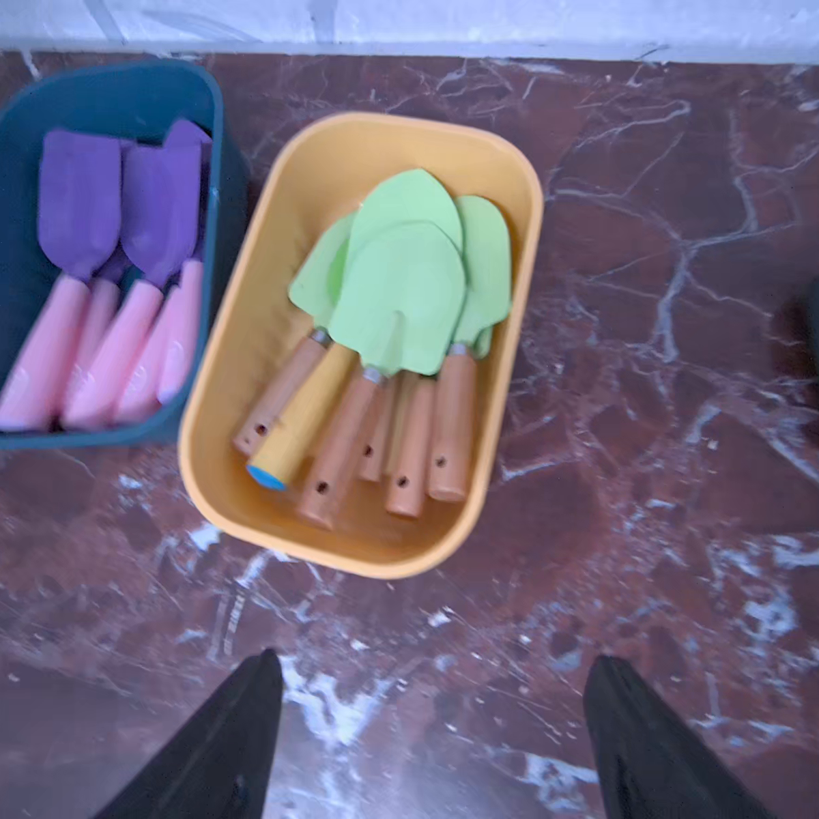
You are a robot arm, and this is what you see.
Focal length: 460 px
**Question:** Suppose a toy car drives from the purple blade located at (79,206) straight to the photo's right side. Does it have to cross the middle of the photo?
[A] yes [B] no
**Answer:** A

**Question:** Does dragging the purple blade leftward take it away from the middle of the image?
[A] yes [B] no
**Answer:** A

